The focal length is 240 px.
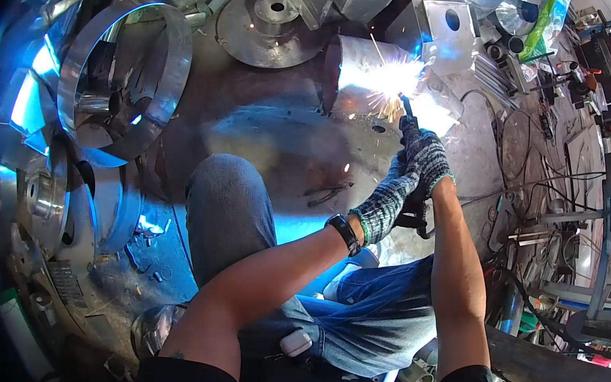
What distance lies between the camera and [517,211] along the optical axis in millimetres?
1026

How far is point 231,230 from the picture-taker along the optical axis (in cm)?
31.5

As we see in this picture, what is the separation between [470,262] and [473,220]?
832mm

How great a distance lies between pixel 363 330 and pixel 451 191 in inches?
13.03

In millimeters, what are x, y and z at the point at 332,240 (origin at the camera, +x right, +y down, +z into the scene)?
(37, 70, 342)

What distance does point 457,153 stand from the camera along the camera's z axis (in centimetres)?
92.5

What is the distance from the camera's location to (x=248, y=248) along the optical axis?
330mm

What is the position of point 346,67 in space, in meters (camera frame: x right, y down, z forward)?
(0.085, -0.275, 0.485)

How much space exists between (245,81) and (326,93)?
28.8 centimetres

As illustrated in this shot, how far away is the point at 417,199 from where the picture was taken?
1.424 ft

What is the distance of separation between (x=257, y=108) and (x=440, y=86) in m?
0.564

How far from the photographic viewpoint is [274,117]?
77.1cm

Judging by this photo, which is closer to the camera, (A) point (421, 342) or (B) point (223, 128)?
(A) point (421, 342)

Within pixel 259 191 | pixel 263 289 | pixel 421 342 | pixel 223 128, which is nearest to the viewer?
pixel 263 289

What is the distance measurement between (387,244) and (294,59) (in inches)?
29.77

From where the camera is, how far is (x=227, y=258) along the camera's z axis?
329mm

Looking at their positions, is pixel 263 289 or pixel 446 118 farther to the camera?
pixel 446 118

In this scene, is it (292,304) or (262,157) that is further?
(262,157)

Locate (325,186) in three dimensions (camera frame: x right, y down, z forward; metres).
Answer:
(0.067, -0.014, 0.802)

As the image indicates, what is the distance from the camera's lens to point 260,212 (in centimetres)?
34.4

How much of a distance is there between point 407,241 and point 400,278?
0.422 meters

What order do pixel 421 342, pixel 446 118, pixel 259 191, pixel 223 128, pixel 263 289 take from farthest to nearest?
pixel 223 128 > pixel 446 118 > pixel 421 342 > pixel 259 191 > pixel 263 289

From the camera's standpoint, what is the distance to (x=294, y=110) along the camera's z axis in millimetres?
782
